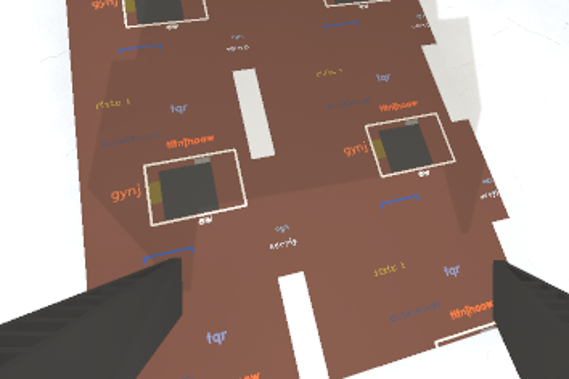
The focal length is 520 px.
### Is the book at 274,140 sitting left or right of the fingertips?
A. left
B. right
A.

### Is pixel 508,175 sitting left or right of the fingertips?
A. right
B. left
A.

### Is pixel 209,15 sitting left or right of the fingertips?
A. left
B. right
A.

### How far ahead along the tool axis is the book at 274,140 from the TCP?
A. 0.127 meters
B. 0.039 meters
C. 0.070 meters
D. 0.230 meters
B.

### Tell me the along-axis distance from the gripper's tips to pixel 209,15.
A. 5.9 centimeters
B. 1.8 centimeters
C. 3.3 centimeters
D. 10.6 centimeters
A.

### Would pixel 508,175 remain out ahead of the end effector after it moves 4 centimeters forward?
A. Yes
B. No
A.

